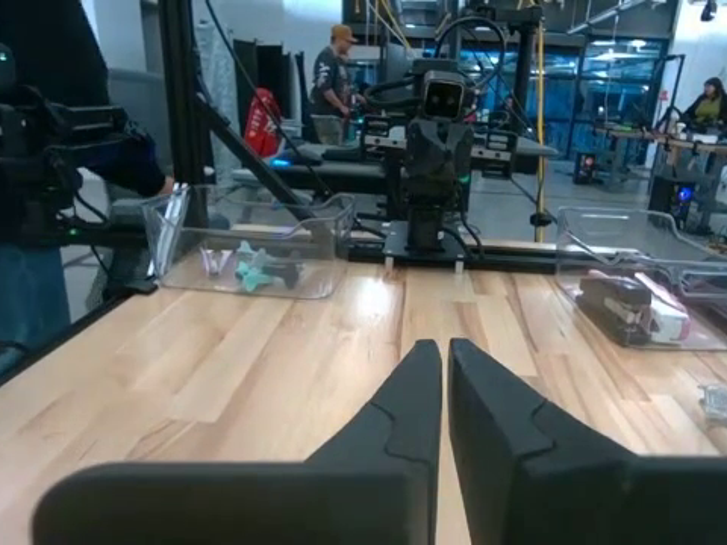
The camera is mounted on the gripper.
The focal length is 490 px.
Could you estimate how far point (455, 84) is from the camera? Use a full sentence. Measured from the camera, point (455, 84) is 0.57 m away.
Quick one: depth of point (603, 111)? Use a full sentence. Judging by eye, point (603, 111) is 4.98 m from the camera.
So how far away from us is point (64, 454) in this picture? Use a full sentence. Looking through the camera, point (64, 454) is about 0.36 m away.
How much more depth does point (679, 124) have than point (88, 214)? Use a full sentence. Behind point (88, 214), at a greater camera distance, sits point (679, 124), by 3.65 m.
